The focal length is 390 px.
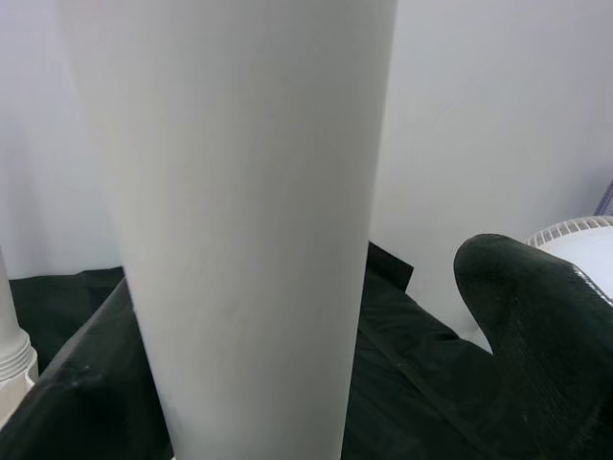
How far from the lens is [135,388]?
0.058m

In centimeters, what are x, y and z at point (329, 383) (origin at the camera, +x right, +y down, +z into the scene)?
(0.3, 2.5, 6.3)

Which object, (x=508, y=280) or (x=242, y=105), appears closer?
(x=242, y=105)

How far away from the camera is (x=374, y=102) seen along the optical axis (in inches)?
2.03

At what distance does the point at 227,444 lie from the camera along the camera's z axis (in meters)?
0.062

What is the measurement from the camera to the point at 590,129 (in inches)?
31.94

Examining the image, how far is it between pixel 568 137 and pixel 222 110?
0.950 m

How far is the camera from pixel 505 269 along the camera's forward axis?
3.10 inches

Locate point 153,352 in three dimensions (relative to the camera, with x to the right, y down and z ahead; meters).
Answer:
(-0.024, 0.018, 0.059)

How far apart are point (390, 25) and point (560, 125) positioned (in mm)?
912

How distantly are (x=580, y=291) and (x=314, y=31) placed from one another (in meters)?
0.059

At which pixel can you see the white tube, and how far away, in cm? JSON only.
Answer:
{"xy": [250, 220], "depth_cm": 5.3}

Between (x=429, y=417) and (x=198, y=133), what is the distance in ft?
1.661

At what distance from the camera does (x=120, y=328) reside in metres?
0.061

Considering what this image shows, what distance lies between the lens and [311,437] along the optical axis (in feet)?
0.212

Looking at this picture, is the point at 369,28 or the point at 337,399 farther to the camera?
the point at 337,399

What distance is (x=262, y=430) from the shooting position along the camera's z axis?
6.1 centimetres
